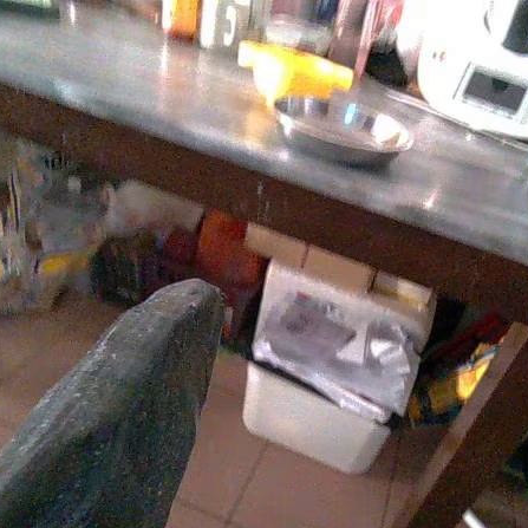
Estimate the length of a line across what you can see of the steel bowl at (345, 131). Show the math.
Actual size ~ 14.4 cm
Edge pixels: (277, 120), (411, 142)
Size in the image = sqrt((411 - 277)**2 + (142 - 120)**2) = 136 px
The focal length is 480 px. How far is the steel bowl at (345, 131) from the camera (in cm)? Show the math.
Distance = focal length * actual size / size in the image = 480 * 14.4 / 136 = 50.8 cm
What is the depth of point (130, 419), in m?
0.06
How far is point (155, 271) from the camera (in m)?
1.18
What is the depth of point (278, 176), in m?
0.46
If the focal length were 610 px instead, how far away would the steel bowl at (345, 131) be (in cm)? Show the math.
Distance = focal length * actual size / size in the image = 610 * 14.4 / 136 = 64.6 cm
